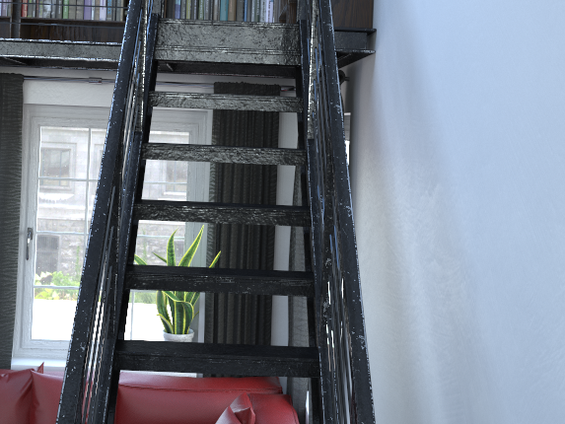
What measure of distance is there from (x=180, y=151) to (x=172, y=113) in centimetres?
271

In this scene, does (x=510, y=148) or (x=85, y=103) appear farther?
(x=85, y=103)

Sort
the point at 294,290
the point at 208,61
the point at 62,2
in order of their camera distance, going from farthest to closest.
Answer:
the point at 62,2 → the point at 208,61 → the point at 294,290

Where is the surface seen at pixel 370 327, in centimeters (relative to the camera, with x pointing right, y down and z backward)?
(32, 42, -329)

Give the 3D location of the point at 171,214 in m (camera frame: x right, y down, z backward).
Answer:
(-0.34, 0.01, -2.64)

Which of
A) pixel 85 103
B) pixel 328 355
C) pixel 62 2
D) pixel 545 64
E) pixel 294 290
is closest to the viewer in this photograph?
pixel 545 64

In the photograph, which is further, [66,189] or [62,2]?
[66,189]

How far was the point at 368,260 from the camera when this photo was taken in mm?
3363

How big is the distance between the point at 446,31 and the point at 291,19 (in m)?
1.70

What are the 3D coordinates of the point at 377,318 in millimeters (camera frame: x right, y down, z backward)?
(330, 368, -3159)

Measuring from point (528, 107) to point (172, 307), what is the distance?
3981 millimetres

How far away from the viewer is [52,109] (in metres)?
5.41

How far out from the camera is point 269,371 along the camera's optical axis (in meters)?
2.34

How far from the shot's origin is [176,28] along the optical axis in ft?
10.6

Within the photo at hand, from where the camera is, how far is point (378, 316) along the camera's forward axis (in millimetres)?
3142

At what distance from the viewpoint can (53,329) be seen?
557 cm

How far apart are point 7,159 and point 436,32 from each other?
11.5 feet

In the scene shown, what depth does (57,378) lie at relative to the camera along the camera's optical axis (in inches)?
194

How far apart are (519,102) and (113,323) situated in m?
1.16

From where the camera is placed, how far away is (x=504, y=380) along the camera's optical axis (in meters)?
1.80

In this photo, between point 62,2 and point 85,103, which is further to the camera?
point 85,103

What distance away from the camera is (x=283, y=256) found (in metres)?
5.48

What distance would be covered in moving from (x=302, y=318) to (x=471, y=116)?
117 inches
